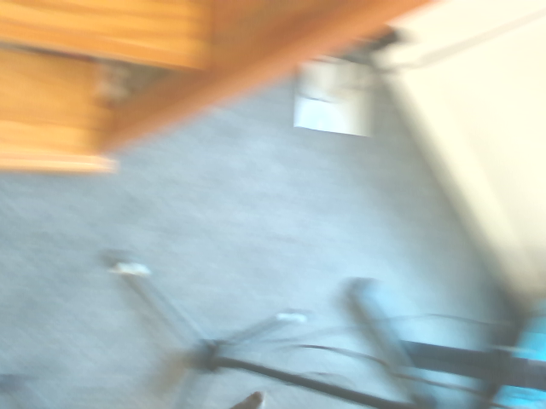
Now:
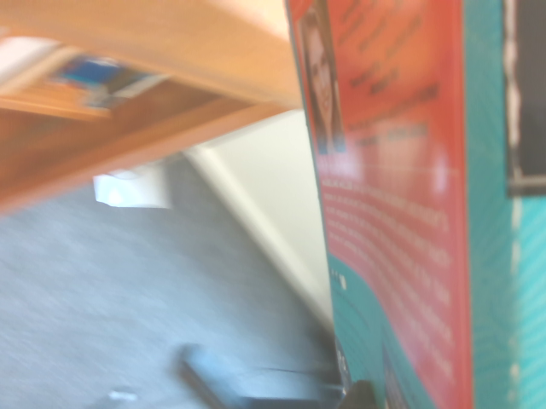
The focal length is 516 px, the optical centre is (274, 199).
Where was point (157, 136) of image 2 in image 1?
out of view
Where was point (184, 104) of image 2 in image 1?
out of view
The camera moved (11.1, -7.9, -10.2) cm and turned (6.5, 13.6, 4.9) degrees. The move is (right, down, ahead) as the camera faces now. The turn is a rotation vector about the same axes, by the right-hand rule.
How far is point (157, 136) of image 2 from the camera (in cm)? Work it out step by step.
Match in image 1: out of view, so can't triangulate
Depth ≈ 47.7 cm
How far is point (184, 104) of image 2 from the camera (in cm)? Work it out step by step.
Match in image 1: out of view, so can't triangulate
Depth ≈ 47.0 cm
